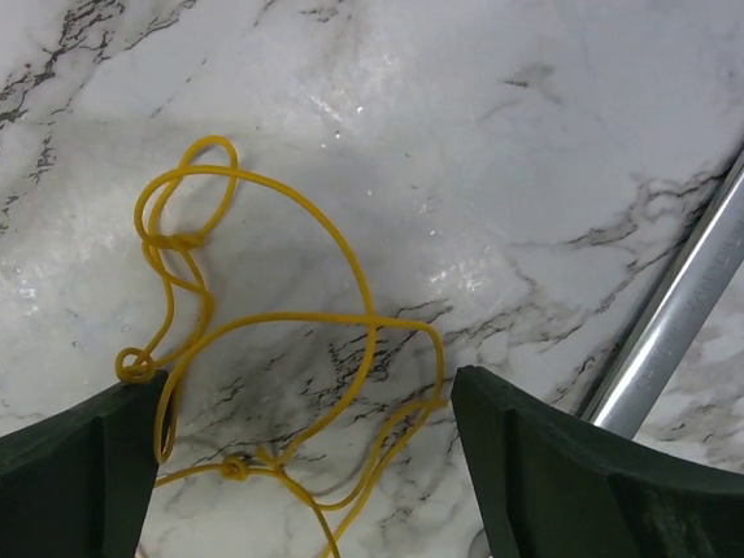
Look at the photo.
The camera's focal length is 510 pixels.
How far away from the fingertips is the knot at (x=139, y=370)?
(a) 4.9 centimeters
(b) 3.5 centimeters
(a)
